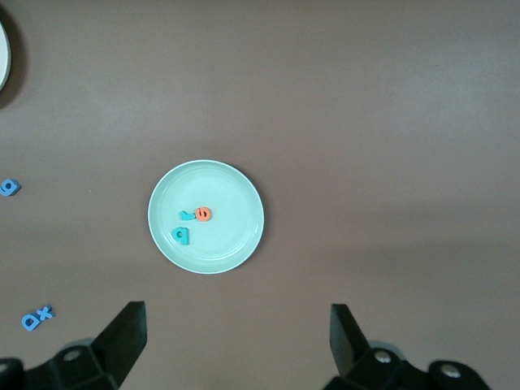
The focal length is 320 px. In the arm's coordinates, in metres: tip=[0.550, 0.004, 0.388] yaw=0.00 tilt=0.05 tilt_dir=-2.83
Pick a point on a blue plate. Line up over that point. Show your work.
Blue plate: pixel (223, 241)
Spot straight below the gripper: (263, 203)
Offset right in the picture ~ -0.073 m
Offset up in the picture ~ -0.071 m
Picture right, in the arm's axes = (cos(yaw), sin(yaw)) = (cos(0.00), sin(0.00)) = (1.000, 0.000)
Picture up, in the arm's axes = (-sin(yaw), cos(yaw)) = (0.000, 1.000)
Move = offset right * picture right + offset up * picture up = -0.073 * (1.000, 0.000) + (-0.071) * (0.000, 1.000) = (-0.073, -0.071) m
Target = tip + move = (0.550, 0.004) + (-0.073, -0.071) = (0.477, -0.067) m
Distance to move = sqrt((-0.073)**2 + (-0.071)**2) = 0.102 m
Lined up before the move (within 0.02 m)? 0.102 >= 0.02, so no
